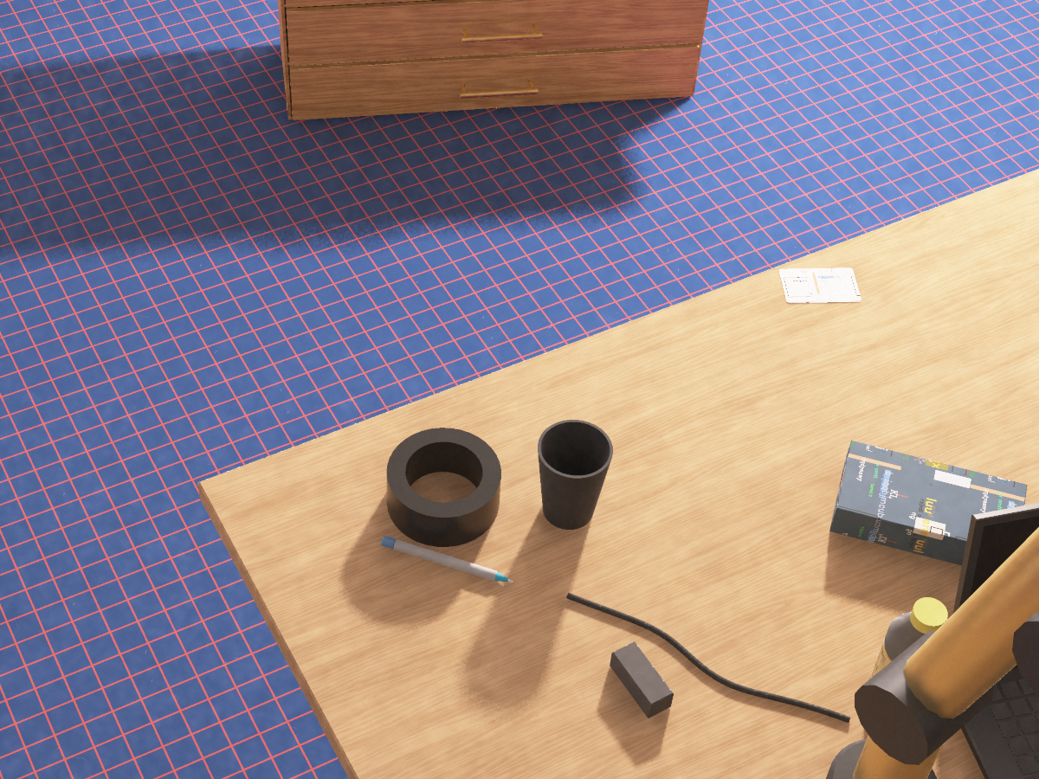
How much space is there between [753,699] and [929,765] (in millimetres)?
208

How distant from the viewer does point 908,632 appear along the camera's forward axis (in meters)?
1.521

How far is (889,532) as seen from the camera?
1713 millimetres

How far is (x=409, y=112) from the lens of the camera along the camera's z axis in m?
3.306

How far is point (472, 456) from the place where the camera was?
1.726m

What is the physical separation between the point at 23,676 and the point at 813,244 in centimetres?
155.8

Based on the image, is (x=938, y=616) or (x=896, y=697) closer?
(x=896, y=697)

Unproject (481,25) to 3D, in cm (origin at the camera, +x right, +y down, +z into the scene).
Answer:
(-6.9, -66.7, 317.9)

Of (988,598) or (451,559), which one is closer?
(988,598)

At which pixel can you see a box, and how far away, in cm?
(915, 501), 171.9 cm

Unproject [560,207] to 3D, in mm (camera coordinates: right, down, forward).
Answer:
(75, -333, 3167)

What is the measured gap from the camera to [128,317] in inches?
115.43

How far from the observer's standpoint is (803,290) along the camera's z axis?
1.962 m

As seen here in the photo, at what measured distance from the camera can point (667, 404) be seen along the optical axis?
1.839 metres

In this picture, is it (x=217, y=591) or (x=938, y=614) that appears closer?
(x=938, y=614)

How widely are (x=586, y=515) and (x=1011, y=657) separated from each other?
541 millimetres

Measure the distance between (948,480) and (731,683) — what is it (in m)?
0.323

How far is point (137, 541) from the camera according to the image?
2.628 meters
